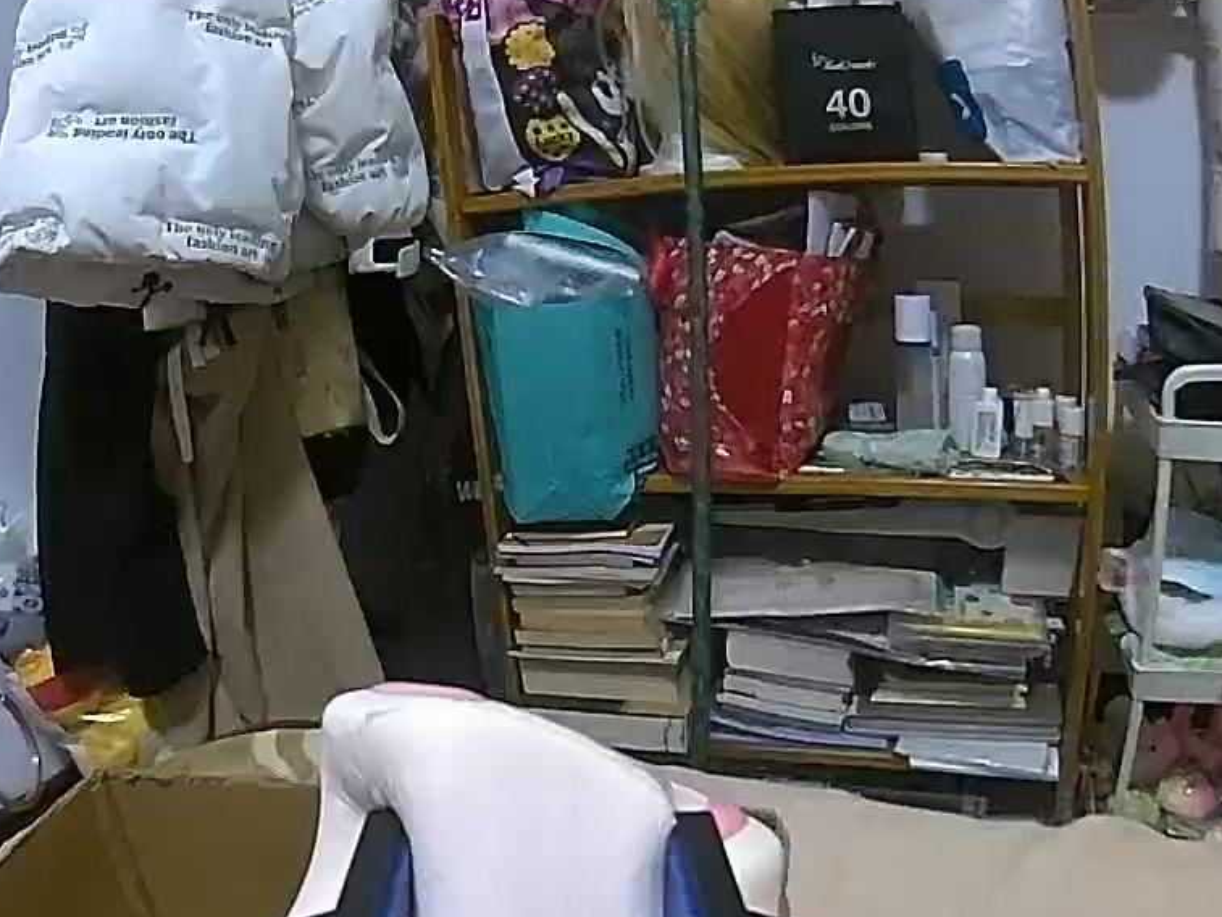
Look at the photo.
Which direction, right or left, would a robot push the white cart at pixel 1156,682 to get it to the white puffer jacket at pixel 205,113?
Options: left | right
left

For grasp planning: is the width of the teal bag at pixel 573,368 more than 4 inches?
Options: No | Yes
Yes

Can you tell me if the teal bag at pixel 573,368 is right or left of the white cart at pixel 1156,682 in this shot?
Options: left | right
left

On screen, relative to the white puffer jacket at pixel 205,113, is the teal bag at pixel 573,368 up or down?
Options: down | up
down

